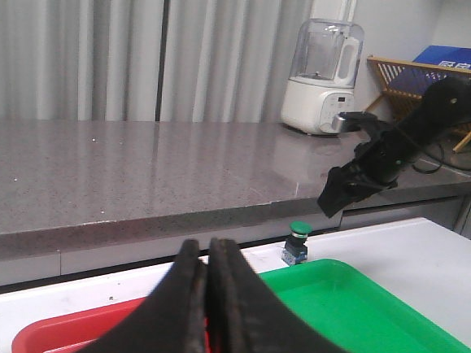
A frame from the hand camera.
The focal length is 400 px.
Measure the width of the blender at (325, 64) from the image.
21.5cm

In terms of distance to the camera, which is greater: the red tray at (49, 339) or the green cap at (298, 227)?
the green cap

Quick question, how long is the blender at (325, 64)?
36.1cm

